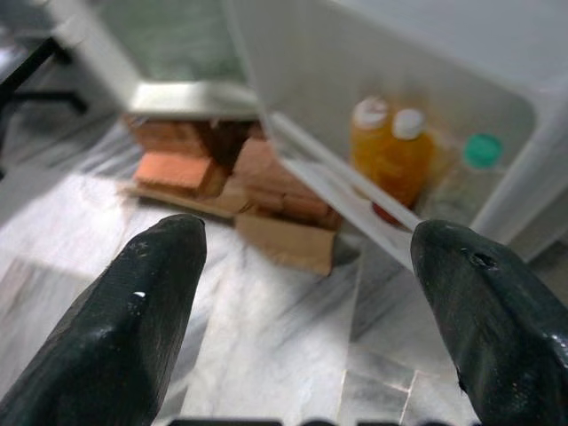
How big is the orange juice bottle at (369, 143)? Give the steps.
True size ≈ 9.9 cm
Endpoints: (368, 177), (372, 97)
Size in the image = √((372 − 368)² + (177 − 97)²) = 80 px
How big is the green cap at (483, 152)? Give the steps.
True size ≈ 3.1 cm
Endpoints: (483, 134), (483, 168)
Size in the image = 168 − 134 = 34 px
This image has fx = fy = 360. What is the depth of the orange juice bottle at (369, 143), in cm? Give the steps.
Depth = focal length × true size / size in the image = 360 × 9.9 / 80 = 44.5 cm
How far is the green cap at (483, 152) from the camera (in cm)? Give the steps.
Depth = focal length × true size / size in the image = 360 × 3.1 / 34 = 32.8 cm
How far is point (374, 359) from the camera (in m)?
0.716
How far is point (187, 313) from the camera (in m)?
0.090
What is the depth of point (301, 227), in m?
0.806
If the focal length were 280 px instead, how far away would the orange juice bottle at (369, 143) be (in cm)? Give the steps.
Depth = focal length × true size / size in the image = 280 × 9.9 / 80 = 34.6 cm
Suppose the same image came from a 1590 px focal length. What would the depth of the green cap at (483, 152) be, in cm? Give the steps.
Depth = focal length × true size / size in the image = 1590 × 3.1 / 34 = 145.0 cm
